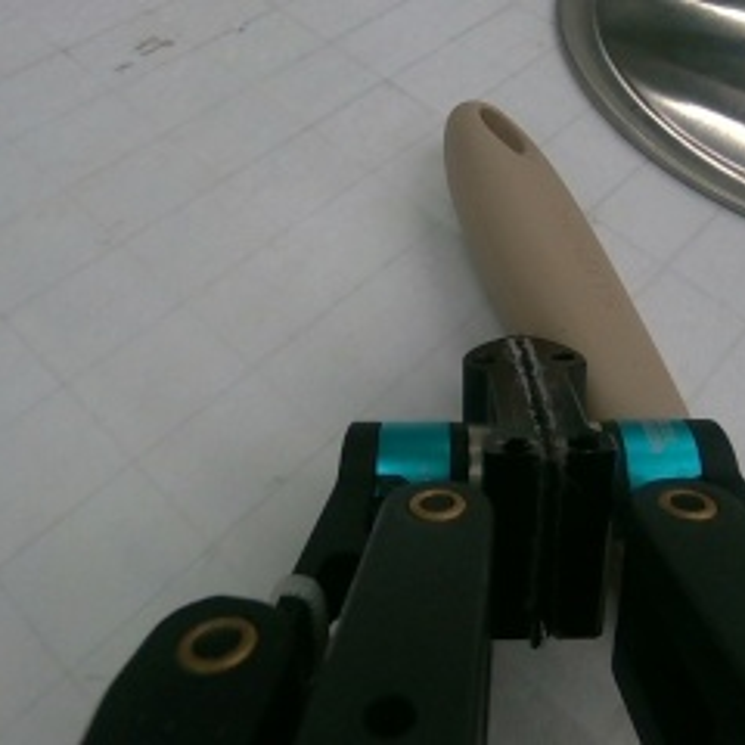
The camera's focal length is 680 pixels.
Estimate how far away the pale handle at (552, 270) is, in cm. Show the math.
Real span ≈ 1.8 cm
Edges: (494, 303), (598, 246)
Span in pixels = sqrt((598 - 494)^2 + (303 - 246)^2) = 119 px
Distance from the camera = focal length * real span / span in pixels = 680 * 1.8 / 119 = 10.3 cm
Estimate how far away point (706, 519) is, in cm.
6.3
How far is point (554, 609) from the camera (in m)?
0.075
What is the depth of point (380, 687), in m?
0.045
